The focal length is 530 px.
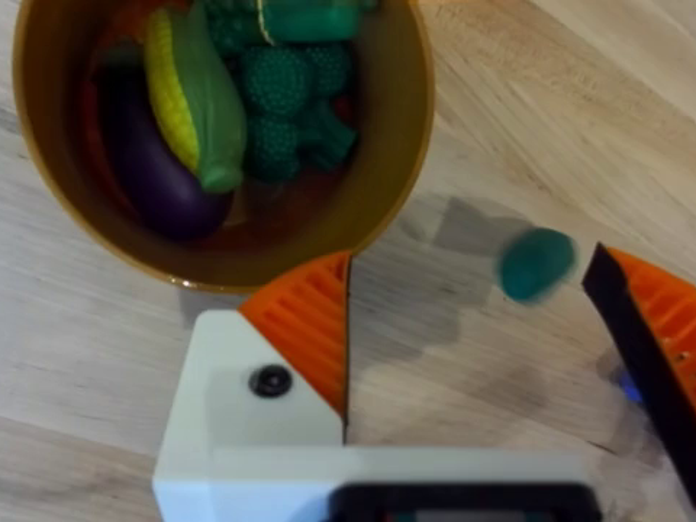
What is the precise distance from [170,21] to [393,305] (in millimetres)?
185

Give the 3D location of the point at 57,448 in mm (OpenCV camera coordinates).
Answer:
(-143, 92, 255)

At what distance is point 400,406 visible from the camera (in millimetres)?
314

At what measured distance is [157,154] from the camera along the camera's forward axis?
0.217 metres

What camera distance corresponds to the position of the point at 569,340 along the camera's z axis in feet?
1.147

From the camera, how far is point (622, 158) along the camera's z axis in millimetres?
354

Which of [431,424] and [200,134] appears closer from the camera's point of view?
[200,134]

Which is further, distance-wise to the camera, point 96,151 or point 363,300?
point 363,300

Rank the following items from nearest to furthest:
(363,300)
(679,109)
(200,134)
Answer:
(200,134)
(363,300)
(679,109)

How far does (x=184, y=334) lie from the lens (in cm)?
27.2

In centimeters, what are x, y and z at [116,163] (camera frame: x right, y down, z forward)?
(-9.9, -4.2, 22.4)

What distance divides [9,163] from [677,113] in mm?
404

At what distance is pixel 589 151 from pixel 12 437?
1.199 feet

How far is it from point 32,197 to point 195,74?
4.16 inches

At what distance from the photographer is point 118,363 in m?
0.262

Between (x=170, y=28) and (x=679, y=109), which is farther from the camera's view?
(x=679, y=109)

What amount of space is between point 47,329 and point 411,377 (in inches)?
7.75

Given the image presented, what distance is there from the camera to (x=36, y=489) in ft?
0.832

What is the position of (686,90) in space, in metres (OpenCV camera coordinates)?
(0.230, -0.116, 0.366)

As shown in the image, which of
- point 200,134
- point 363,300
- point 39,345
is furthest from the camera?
point 363,300

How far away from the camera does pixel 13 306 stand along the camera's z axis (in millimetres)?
246

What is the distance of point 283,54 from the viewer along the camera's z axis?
22.4 cm
